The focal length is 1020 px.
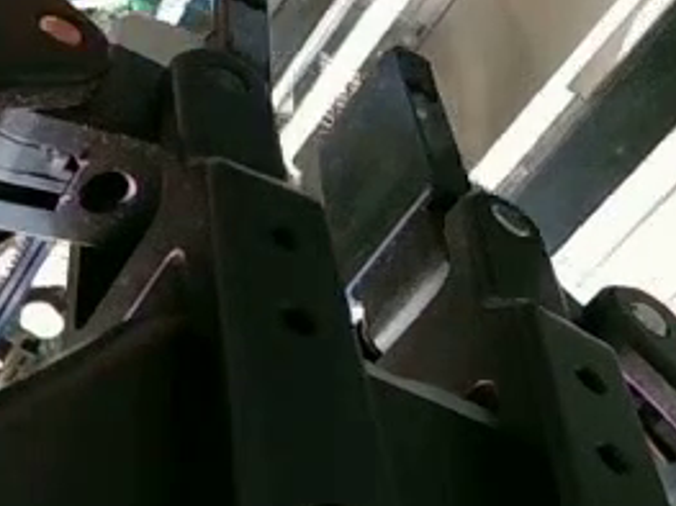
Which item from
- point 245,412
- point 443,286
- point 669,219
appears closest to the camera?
point 245,412

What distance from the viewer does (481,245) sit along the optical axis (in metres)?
0.122

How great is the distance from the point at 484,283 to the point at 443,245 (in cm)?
1.6

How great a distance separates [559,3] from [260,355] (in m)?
0.228

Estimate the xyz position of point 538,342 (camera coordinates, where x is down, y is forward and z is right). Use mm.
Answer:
(8, 99, 19)

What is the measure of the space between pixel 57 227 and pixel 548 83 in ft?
0.505

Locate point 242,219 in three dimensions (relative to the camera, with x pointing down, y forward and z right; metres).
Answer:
(-0.003, 0.090, -0.008)

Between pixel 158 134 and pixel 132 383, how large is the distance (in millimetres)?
42

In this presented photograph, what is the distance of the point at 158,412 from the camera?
0.252 ft

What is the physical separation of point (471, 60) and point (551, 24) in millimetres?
60

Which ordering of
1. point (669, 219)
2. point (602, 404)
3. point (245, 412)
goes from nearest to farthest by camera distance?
point (245, 412), point (602, 404), point (669, 219)

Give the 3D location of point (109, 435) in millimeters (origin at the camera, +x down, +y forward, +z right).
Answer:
(13, 73, -16)

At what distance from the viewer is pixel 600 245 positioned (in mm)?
471

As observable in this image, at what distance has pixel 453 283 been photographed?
4.90 inches

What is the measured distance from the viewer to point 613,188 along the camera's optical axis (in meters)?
0.239

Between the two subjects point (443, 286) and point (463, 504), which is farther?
point (443, 286)

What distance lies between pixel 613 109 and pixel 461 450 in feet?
0.503

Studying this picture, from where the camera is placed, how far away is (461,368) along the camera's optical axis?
0.365ft

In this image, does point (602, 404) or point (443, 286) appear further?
point (443, 286)

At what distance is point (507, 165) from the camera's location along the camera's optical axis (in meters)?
0.243

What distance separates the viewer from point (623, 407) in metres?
0.097

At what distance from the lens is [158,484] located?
2.84 inches
